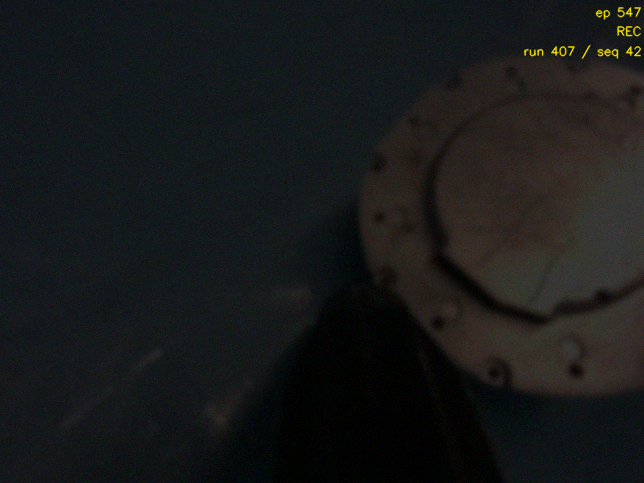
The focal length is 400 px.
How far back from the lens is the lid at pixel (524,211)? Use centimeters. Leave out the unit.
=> 9.7
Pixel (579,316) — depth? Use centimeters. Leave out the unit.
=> 8.7
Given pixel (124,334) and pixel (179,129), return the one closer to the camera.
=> pixel (124,334)
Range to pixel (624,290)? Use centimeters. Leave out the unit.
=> 8.8
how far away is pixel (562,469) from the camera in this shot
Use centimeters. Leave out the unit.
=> 10.8
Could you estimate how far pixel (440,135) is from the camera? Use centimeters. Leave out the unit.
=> 11.2
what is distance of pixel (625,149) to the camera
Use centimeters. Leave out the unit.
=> 9.9
